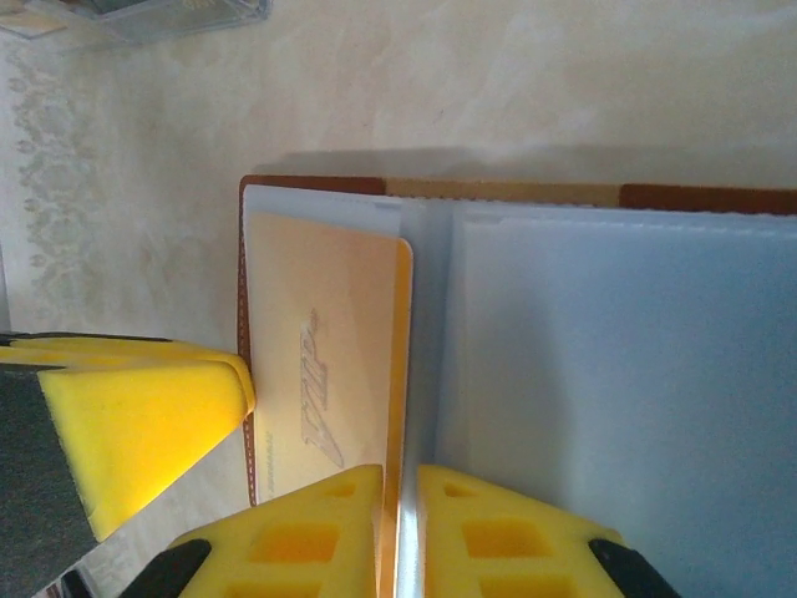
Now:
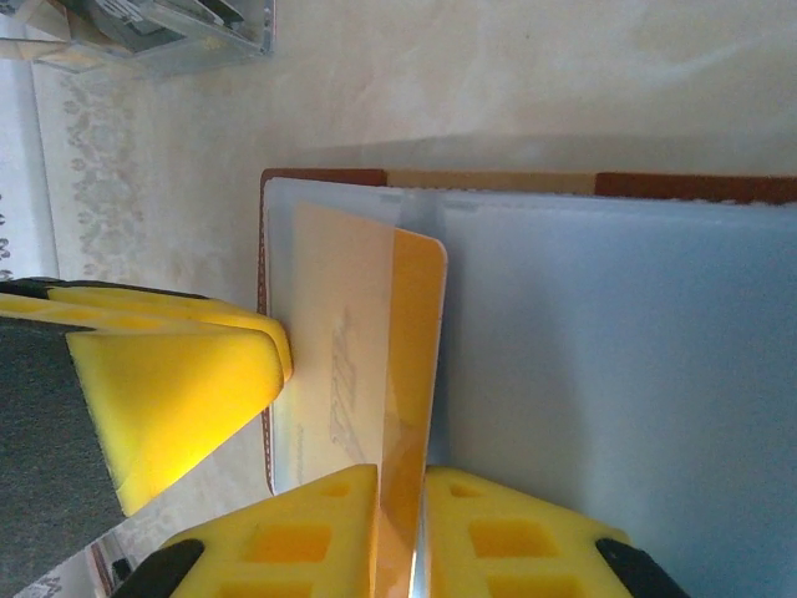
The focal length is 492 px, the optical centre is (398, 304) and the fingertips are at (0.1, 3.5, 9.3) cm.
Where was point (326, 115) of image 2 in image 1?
[332, 84]
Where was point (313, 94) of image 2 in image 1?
[318, 58]
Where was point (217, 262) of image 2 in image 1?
[194, 247]
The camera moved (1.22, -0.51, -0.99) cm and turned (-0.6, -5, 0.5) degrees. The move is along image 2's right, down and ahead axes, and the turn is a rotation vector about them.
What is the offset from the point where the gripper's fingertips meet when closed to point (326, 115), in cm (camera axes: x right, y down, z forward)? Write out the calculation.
Match in image 1: (332, 84)
Lens distortion: small
Without the rotation = (332, 84) rotated by (0.6, 5, -0.5) degrees = (373, 80)
Disparity in x = 373 − 326 = 47 px
Pixels from centre = 373 − 398 = -25 px
Depth = (focal length × move right − pixels from centre × move ahead) ÷ disparity = (492 × 1.22 − (-25) × (-0.99)) ÷ 47 = (600.24 − 24.75) ÷ 47 = 575.49 ÷ 47 = 12.2 cm
Right of the camera = (x − centre x) × depth ÷ focal length = (326 − 398) × 12.2 ÷ 492 = -1.8 cm
Down from the camera = (y − centre y) × depth ÷ focal length = (115 − 304) × 12.2 ÷ 492 = -4.7 cm
Offset = (right, down, depth) − fingertips = (-1.8, -4.7, 12.2) − (0.1, 3.5, 9.3) = (-1.9, -8.2, 2.9) cm
Between the fingers? no
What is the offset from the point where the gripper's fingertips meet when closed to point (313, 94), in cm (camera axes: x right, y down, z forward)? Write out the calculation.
Match in image 1: (318, 58)
Lens distortion: small
Without the rotation = (318, 58) rotated by (0.6, 5, -0.5) degrees = (359, 55)
Disparity in x = 359 − 313 = 46 px
Pixels from centre = 359 − 398 = -39 px
Depth = (focal length × move right − pixels from centre × move ahead) ÷ disparity = (492 × 1.22 − (-39) × (-0.99)) ÷ 46 = (600.24 − 38.61) ÷ 46 = 561.63 ÷ 46 = 12.2 cm
Right of the camera = (x − centre x) × depth ÷ focal length = (313 − 398) × 12.2 ÷ 492 = -2.1 cm
Down from the camera = (y − centre y) × depth ÷ focal length = (94 − 304) × 12.2 ÷ 492 = -5.2 cm
Offset = (right, down, depth) − fingertips = (-2.1, -5.2, 12.2) − (0.1, 3.5, 9.3) = (-2.2, -8.7, 2.9) cm
Between the fingers? no
